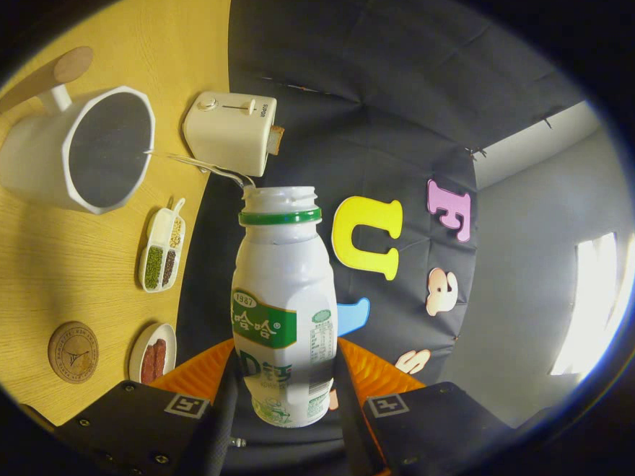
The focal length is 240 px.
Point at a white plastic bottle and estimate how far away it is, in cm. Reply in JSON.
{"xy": [283, 295], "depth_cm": 9.9}
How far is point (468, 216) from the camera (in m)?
1.13
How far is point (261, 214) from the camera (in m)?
0.10
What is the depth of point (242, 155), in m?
0.59
